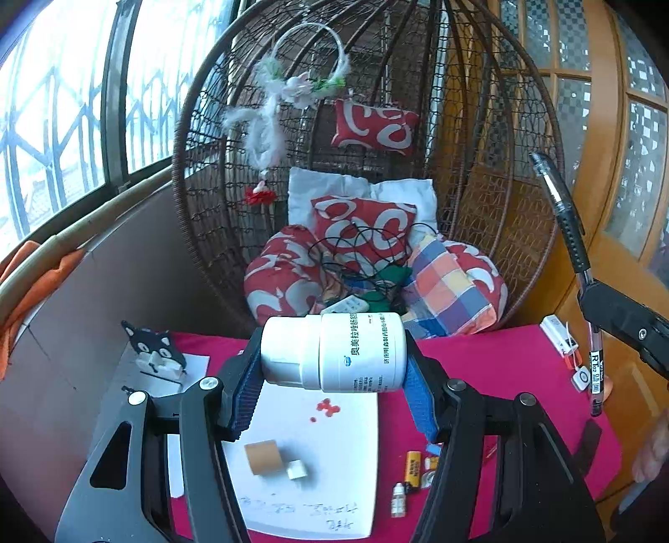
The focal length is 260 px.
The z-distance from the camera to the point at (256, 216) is 74.5 centimeters.
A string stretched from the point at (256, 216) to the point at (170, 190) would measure 27.8 centimeters.
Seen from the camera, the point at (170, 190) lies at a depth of 58.4 centimeters.
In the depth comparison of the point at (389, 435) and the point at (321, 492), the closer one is the point at (321, 492).
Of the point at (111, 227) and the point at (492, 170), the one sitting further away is the point at (492, 170).
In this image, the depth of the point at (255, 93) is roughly 49.1 centimeters.
